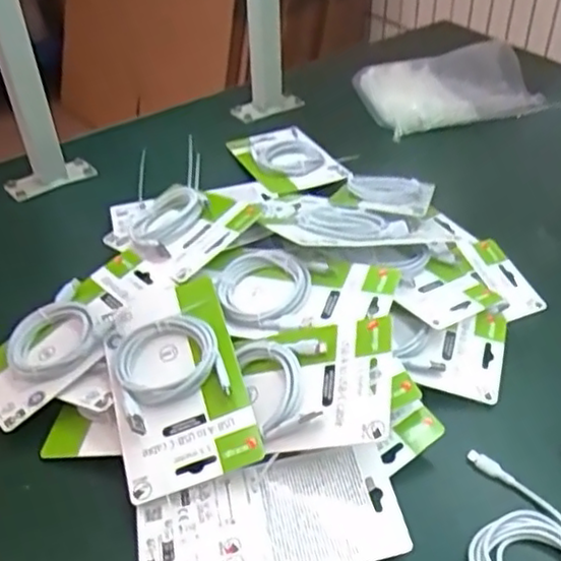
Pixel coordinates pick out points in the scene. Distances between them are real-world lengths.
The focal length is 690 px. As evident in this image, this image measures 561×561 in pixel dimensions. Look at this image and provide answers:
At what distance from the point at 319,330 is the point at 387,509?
147 mm

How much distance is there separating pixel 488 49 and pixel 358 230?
0.479 meters

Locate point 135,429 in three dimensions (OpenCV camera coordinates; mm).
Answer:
(-107, 111, 510)

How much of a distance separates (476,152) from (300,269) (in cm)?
43.9

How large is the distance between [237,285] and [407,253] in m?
0.156

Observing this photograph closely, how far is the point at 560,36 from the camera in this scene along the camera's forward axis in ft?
4.978

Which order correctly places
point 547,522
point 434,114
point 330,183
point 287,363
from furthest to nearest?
point 434,114, point 330,183, point 287,363, point 547,522

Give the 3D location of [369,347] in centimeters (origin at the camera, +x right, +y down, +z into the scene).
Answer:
(6.5, 4.9, 50.2)

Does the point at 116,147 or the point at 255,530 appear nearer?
the point at 255,530

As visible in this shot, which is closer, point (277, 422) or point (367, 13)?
point (277, 422)

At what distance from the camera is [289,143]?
35.40 inches

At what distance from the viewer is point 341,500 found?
484 millimetres

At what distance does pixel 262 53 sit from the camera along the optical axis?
0.966 meters

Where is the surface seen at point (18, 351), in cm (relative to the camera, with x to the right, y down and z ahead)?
(-22.2, 6.2, 60.7)

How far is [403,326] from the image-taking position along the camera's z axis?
58.9 centimetres

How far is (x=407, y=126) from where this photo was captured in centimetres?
91.4

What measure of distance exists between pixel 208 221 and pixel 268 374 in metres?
0.189

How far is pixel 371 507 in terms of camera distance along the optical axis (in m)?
0.471

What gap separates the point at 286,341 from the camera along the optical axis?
1.782ft

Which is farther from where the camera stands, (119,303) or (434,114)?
(434,114)

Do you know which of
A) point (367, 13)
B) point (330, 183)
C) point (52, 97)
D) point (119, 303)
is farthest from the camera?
point (52, 97)

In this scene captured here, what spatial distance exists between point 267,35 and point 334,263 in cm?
46.1

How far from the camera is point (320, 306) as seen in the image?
57.7 cm
